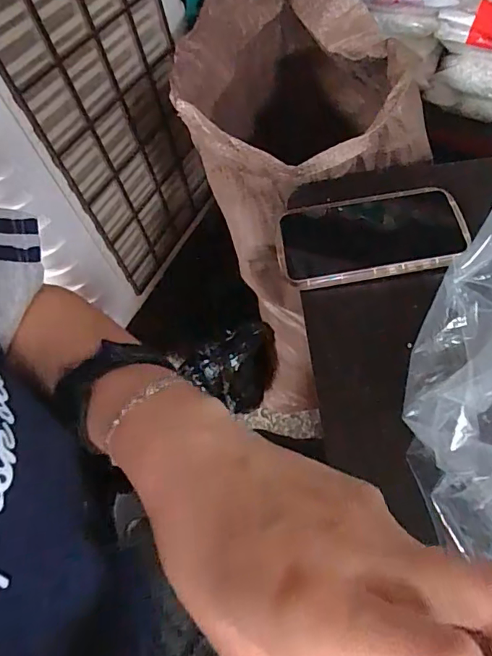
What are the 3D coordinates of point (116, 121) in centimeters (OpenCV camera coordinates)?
(-17.6, -28.9, 63.9)

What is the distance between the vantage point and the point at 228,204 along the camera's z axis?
0.583m

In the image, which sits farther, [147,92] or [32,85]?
[147,92]

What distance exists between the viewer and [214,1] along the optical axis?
0.555 metres

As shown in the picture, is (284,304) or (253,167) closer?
(253,167)

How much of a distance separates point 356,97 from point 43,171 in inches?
19.60

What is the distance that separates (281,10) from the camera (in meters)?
0.611

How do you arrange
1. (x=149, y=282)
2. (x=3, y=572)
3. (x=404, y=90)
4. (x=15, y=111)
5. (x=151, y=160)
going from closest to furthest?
(x=3, y=572) → (x=404, y=90) → (x=15, y=111) → (x=151, y=160) → (x=149, y=282)

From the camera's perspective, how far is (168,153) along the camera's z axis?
0.772 metres

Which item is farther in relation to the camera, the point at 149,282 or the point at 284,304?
the point at 149,282

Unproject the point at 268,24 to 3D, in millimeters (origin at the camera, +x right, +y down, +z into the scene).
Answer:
(31, -448, 624)

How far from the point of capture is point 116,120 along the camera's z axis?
2.097ft

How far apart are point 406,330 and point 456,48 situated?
663 mm

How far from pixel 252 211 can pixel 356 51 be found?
0.826 feet

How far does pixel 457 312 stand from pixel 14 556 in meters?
0.276

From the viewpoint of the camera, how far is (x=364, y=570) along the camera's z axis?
6.05 inches

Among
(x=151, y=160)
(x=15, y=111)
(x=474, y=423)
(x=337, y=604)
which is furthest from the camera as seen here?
(x=151, y=160)

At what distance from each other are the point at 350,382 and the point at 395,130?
0.265 metres

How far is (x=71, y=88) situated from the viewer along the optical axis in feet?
1.834

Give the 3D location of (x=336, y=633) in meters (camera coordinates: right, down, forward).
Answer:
(0.026, 0.079, 0.144)

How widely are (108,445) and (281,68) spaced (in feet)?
2.376

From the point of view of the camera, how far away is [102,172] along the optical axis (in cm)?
66.7

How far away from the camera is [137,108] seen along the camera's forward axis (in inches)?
26.00
